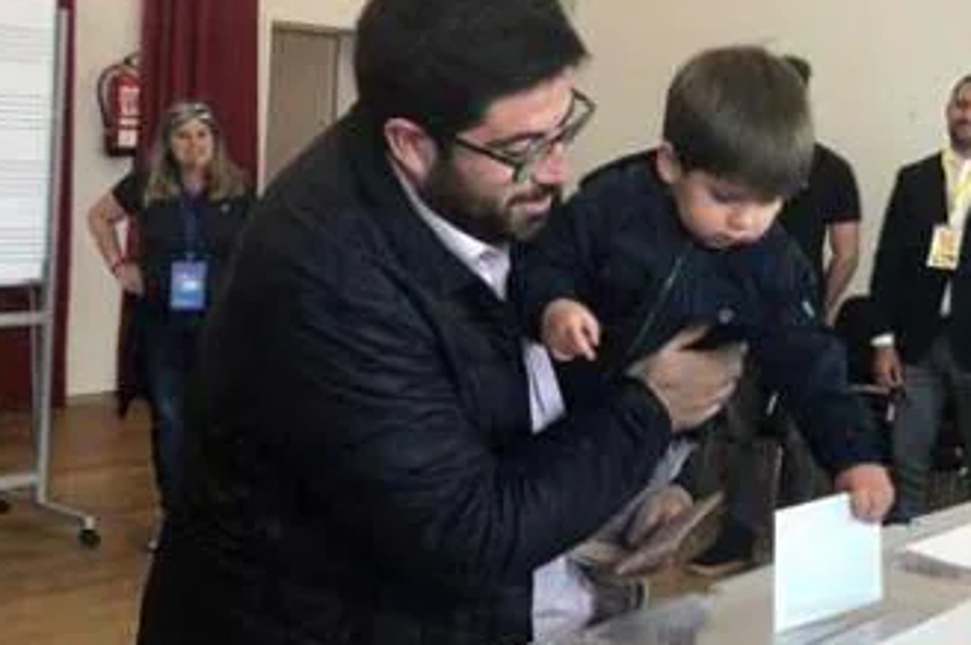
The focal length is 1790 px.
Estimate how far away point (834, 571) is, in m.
1.544
